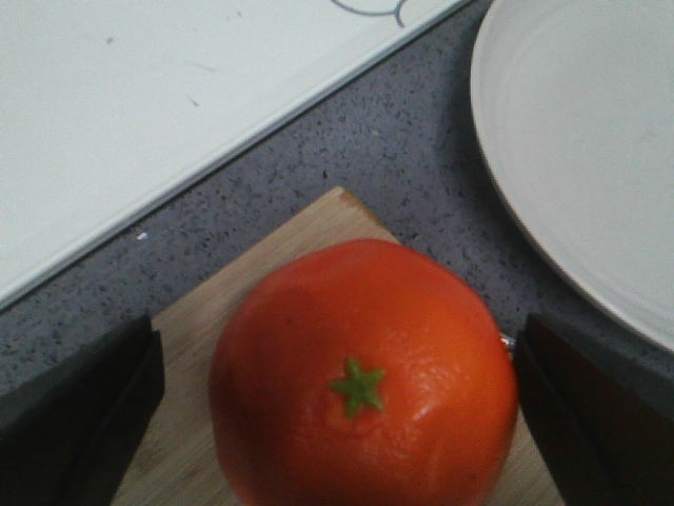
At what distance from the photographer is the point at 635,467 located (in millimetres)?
75

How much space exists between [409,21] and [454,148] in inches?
2.44

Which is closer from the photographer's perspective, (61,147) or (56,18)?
(61,147)

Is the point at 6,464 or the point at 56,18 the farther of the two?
the point at 56,18

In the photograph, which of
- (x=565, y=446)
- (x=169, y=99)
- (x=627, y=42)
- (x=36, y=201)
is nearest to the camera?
(x=565, y=446)

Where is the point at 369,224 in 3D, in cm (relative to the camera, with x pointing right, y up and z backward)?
(1.0, 0.3, -17.1)

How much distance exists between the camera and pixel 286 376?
0.102m

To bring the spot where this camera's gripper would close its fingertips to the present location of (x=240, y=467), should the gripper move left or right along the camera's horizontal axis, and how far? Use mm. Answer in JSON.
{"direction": "left", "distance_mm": 19}

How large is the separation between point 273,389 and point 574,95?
180mm

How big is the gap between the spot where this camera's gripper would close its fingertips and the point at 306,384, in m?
0.018

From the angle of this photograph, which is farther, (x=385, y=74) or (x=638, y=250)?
(x=385, y=74)

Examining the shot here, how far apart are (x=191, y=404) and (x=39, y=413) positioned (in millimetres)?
74

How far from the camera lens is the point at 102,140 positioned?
190 millimetres

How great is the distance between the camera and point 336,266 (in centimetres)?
11.7

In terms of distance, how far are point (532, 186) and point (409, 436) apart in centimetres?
12.9

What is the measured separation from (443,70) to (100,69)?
0.450 ft

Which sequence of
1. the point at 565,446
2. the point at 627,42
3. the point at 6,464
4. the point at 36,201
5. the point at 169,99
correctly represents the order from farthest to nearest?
the point at 627,42, the point at 169,99, the point at 36,201, the point at 565,446, the point at 6,464

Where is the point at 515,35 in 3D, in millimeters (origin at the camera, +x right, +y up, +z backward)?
(72, 80, -213)

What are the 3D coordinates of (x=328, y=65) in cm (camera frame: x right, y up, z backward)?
(-0.4, 6.7, -21.0)

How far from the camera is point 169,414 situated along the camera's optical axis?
144 mm

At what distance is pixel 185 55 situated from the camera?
20.8cm

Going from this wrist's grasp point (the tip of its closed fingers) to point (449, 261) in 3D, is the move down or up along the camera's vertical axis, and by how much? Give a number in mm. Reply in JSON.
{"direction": "up", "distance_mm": 22}

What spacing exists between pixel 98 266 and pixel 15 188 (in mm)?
42

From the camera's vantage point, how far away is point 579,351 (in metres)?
0.092

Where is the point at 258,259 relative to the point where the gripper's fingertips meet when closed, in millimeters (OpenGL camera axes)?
(-25, 24, -48)

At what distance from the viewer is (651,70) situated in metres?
0.224

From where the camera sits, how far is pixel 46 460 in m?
0.073
